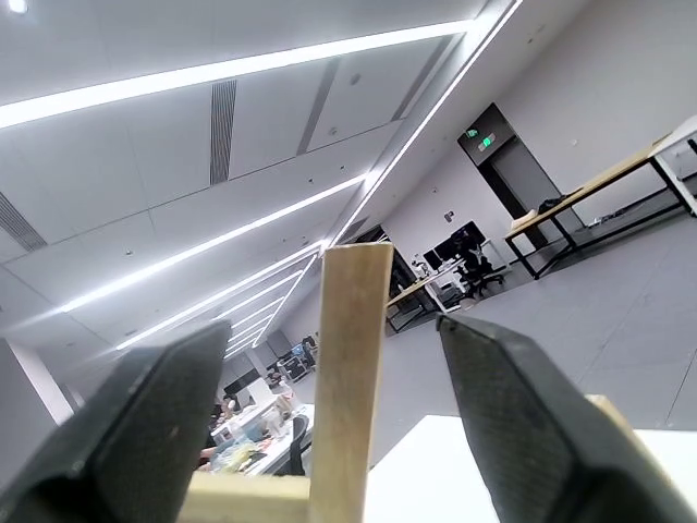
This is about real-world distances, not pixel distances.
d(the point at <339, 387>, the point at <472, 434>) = 4 cm
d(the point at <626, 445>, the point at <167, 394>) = 8 cm
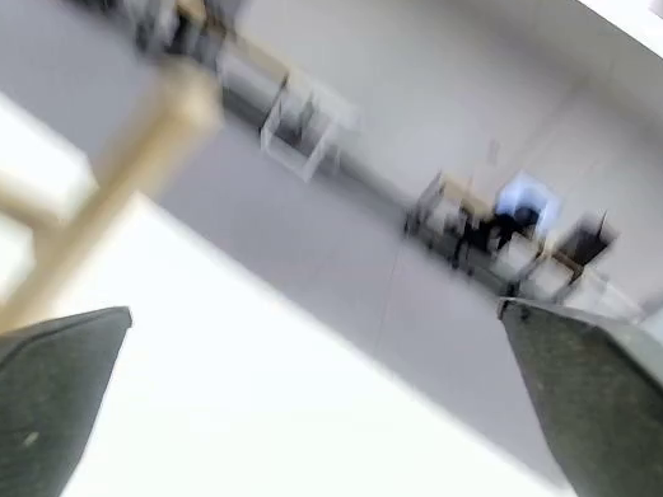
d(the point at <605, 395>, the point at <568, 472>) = 2 cm
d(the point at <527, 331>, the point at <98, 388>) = 10 cm
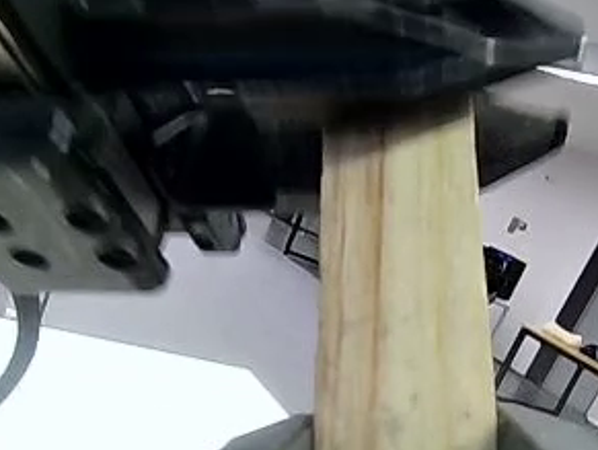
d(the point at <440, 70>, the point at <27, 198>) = 9 cm
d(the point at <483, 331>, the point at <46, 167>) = 9 cm
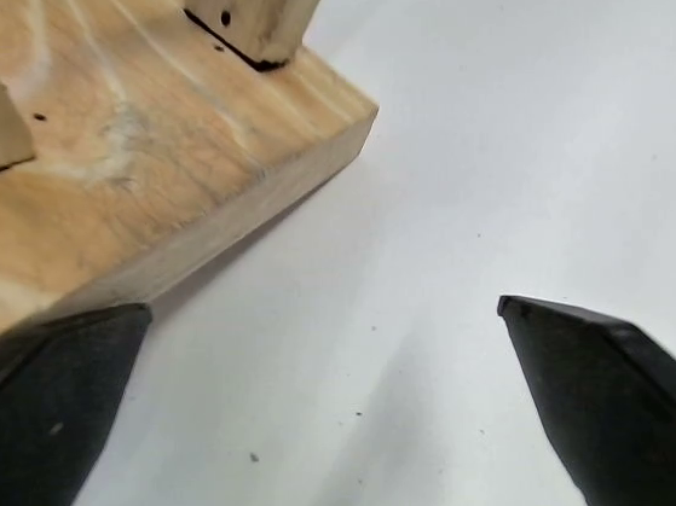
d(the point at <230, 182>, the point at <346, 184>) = 7 cm
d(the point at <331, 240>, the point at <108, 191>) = 8 cm
